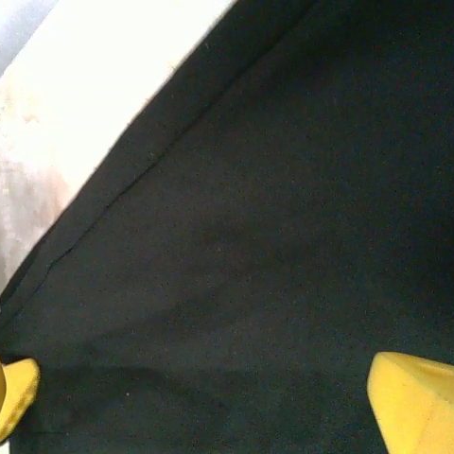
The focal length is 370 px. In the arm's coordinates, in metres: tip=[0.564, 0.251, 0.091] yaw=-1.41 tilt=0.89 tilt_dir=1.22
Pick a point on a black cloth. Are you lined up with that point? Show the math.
Black cloth: at (277, 229)
Going straight down, the gripper lands at: (321, 315)
Error right in the image ≈ -0.020 m
Error up in the image ≈ 0.032 m
Image right, in the arm's axes = (cos(yaw), sin(yaw)) = (cos(-1.41), sin(-1.41)) = (0.160, -0.987)
Image up, in the arm's axes = (-sin(yaw), cos(yaw)) = (0.987, 0.160)
Move = error right * image right + error up * image up = -0.020 * (0.160, -0.987) + 0.032 * (0.987, 0.160) = (0.028, 0.025) m
Goal = tip + move = (0.564, 0.251) + (0.028, 0.025) = (0.592, 0.276) m
Length of the move = sqrt(0.028^2 + 0.025^2) = 0.038 m
Lined up (within 0.02 m)? 0.038 >= 0.02, so no
